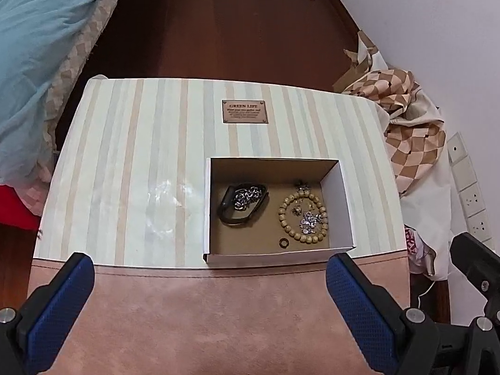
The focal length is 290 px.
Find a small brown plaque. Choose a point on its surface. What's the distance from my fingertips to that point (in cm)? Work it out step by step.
Where the fingertips would meet: at (208, 246), depth ≈ 13.1 cm
Small brown plaque: at (246, 112), depth ≈ 47.1 cm
Ahead = object depth - fingertip depth = 47.1 - 13.1 = 34.0 cm
Right of the fingertips ≈ 6.4 cm
Down from the fingertips ≈ -13.5 cm
Distance = √(ahead² + right² + down²) = √(34.0² + 6.4² + (-13.5)²) = 37.1 cm
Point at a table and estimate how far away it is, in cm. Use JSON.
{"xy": [132, 173], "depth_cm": 42.0}
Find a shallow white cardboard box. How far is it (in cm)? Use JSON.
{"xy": [343, 201], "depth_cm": 33.5}
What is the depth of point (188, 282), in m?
0.350
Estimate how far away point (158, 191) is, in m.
0.407
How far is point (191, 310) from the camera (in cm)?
33.4
